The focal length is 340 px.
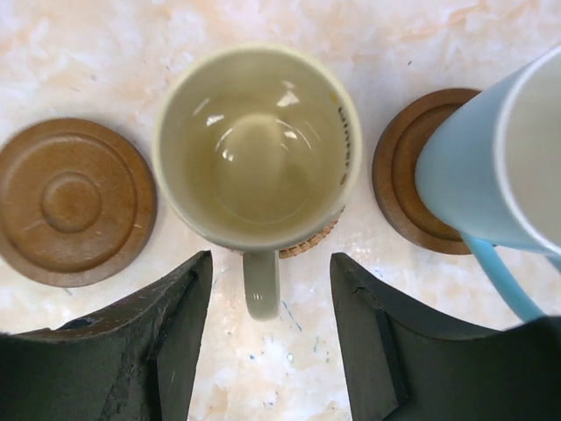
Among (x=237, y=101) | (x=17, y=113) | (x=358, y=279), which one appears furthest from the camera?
(x=17, y=113)

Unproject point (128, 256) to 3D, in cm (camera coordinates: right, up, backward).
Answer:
(-9.8, -2.8, -22.0)

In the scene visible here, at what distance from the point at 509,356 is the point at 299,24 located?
0.786 ft

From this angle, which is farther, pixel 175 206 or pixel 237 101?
pixel 237 101

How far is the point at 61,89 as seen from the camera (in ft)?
0.748

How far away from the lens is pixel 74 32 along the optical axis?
22.8 centimetres

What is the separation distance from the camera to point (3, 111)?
0.745ft

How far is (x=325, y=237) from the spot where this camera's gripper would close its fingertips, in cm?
9.0

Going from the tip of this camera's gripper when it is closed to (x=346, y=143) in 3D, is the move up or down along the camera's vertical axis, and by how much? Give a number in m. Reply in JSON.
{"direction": "up", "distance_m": 0.048}

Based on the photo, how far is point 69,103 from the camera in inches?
8.98

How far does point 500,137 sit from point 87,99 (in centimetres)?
24.0

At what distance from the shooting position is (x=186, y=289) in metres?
0.109

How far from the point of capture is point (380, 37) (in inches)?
9.16

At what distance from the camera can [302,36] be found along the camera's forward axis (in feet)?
0.760

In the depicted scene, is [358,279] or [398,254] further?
[398,254]

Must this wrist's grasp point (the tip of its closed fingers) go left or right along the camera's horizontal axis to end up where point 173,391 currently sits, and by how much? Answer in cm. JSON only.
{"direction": "left", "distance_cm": 2.7}

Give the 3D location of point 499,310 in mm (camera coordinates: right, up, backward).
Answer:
(151, -67, -235)

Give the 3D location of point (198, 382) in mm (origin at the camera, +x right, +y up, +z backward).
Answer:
(-55, -115, -231)

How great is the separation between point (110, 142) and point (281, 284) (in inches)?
5.70

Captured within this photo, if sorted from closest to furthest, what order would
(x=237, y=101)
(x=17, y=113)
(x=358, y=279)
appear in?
(x=358, y=279) < (x=237, y=101) < (x=17, y=113)

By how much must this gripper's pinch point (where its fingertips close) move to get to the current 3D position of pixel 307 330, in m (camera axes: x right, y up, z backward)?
(0.022, -0.059, -0.083)

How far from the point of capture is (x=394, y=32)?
233mm

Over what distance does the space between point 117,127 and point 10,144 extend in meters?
0.067

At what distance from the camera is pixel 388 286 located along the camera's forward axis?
10.4 centimetres

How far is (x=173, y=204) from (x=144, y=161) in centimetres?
11.3

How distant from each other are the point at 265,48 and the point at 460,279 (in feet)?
0.650
